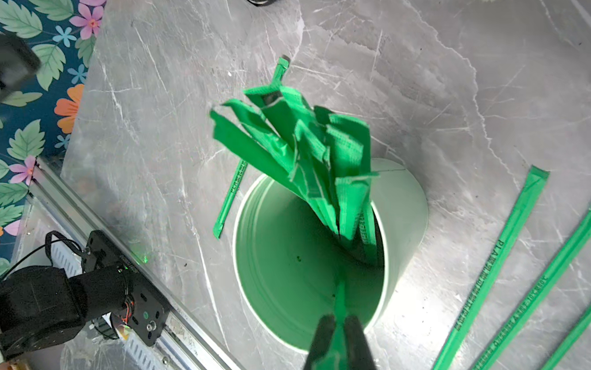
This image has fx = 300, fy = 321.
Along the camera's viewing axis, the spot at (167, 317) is 48 centimetres out.
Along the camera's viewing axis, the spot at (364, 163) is 10 centimetres out.
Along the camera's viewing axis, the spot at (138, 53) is 49 centimetres out.
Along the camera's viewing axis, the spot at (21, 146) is 62 centimetres out.
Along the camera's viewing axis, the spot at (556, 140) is 22 centimetres out.
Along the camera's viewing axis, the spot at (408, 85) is 28 centimetres out.
